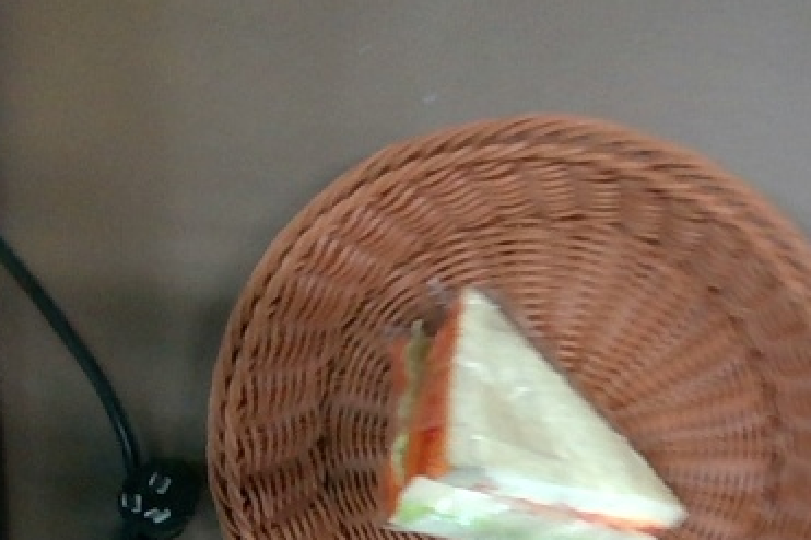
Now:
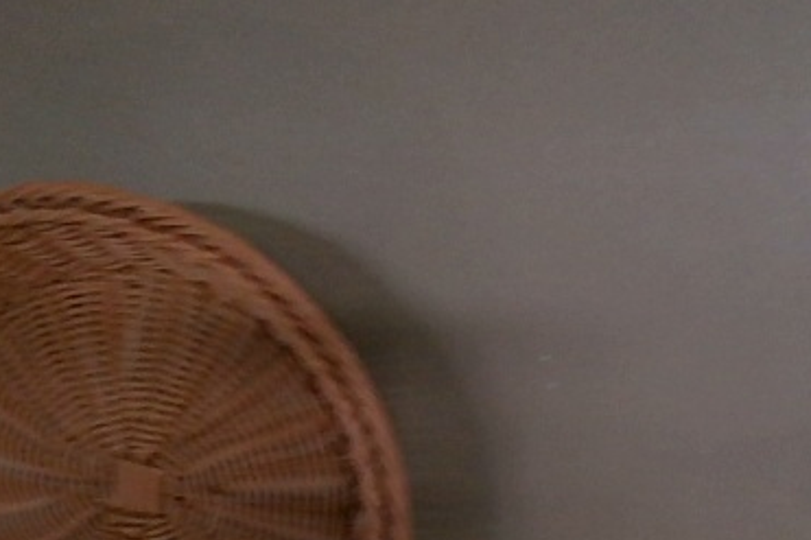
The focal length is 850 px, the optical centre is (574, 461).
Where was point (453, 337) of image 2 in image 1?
out of view
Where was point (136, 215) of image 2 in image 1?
[663, 161]
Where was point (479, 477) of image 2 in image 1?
out of view
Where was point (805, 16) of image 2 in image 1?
out of view
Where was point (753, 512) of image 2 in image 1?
out of view
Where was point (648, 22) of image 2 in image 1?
out of view
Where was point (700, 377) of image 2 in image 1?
out of view
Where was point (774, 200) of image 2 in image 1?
out of view
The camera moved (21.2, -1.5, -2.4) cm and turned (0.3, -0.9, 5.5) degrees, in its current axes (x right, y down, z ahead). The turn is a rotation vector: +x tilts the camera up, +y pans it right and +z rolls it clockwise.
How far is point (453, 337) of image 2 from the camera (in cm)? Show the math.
Same point in image 1: out of view, so can't triangulate
Depth: about 41.5 cm
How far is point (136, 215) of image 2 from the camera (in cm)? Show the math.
Same point in image 1: (663, 161)
Lens distortion: small
Corrected for the turn = (663, 161) rotated by (-0.3, 0.9, -5.5) degrees = (647, 158)
Shift in x = 647 - 136 = 511 px
Pixels from centre = 647 - 574 = 73 px
Depth = (focal length * move right - pixels from centre * move ahead) / shift = (850 * 21.2 - 73 * (-2.4)) / 511 = (18020 - (-175.2)) / 511 = 18195.2 / 511 = 35.6 cm
